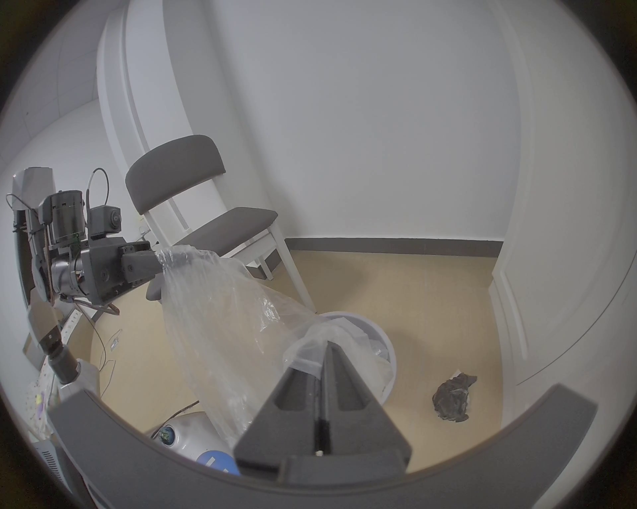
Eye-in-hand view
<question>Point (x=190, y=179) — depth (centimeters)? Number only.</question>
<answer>53</answer>
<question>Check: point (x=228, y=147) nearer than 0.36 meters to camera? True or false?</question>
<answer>False.</answer>
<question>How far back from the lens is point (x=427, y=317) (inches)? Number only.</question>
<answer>20</answer>
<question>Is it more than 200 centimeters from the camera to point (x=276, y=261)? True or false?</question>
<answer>False.</answer>
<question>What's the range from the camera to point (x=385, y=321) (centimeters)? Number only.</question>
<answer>56</answer>
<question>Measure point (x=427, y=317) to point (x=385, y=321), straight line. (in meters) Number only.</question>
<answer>0.15</answer>
